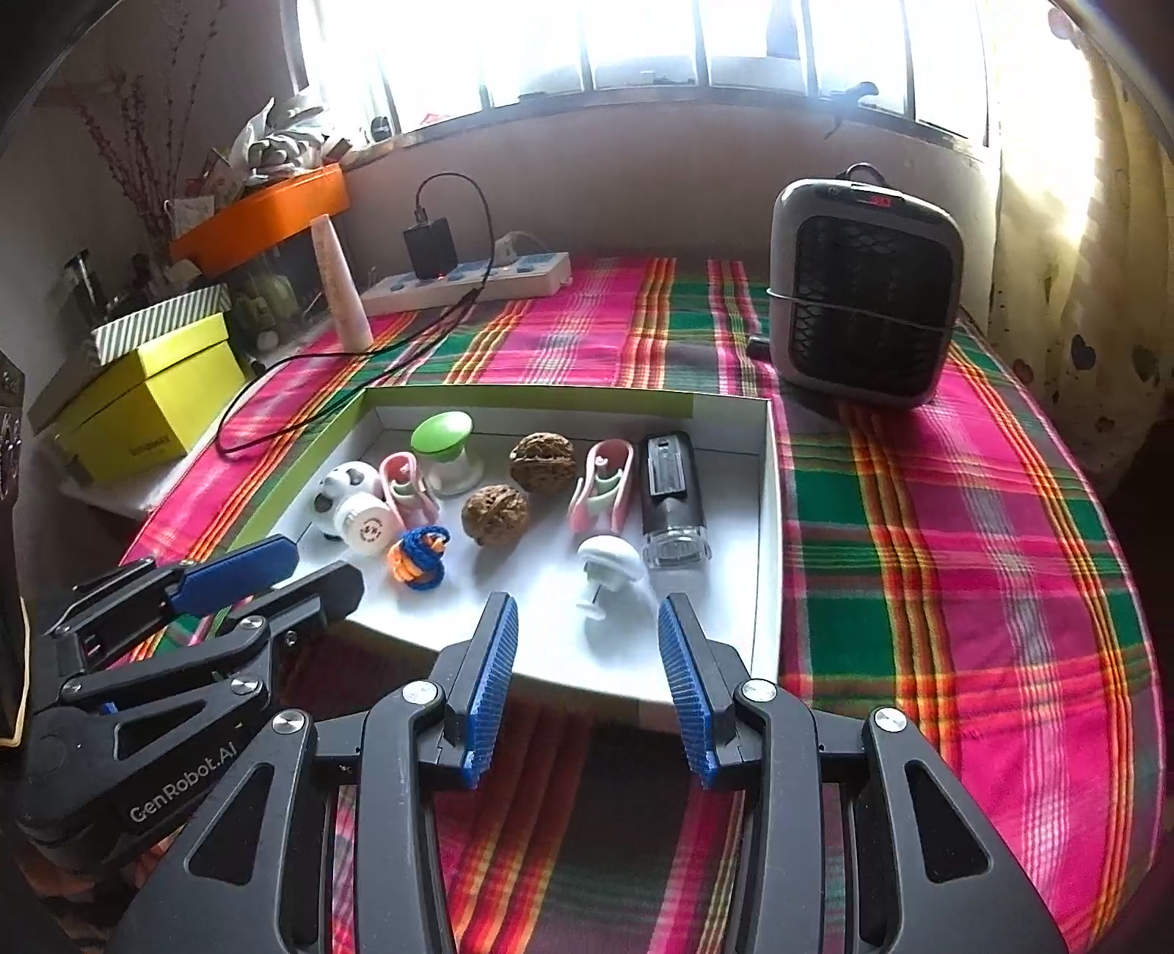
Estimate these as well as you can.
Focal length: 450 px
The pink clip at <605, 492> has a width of 2.3 cm.
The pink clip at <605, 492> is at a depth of 20.3 cm.
